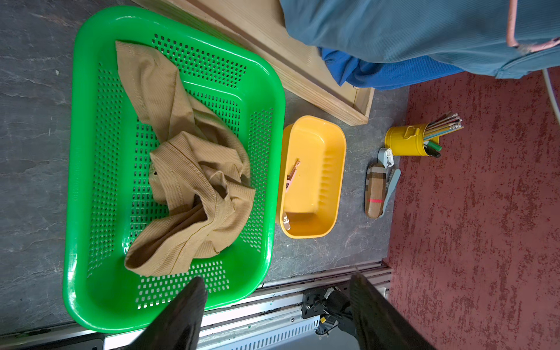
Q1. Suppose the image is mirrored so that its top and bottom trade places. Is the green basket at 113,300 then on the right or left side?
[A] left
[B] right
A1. [A]

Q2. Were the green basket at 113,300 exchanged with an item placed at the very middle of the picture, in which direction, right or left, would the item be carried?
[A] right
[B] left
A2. [B]

